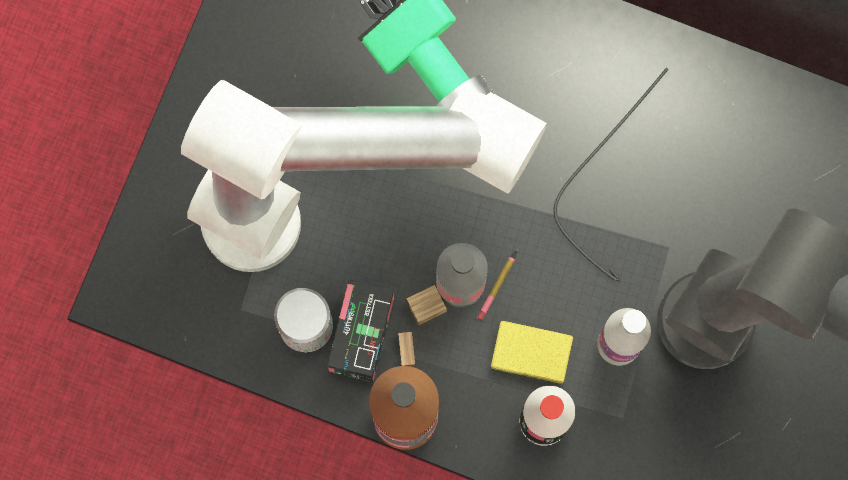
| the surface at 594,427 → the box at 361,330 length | 1.1 feet. |
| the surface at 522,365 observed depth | 10.2 feet. |
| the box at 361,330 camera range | 10.1 feet. |
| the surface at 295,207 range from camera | 10.1 feet. |
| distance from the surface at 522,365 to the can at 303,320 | 1.0 feet. |
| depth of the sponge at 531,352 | 10.2 feet. |
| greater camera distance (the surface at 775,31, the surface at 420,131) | The surface at 775,31. |
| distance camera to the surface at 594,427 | 10.3 feet. |
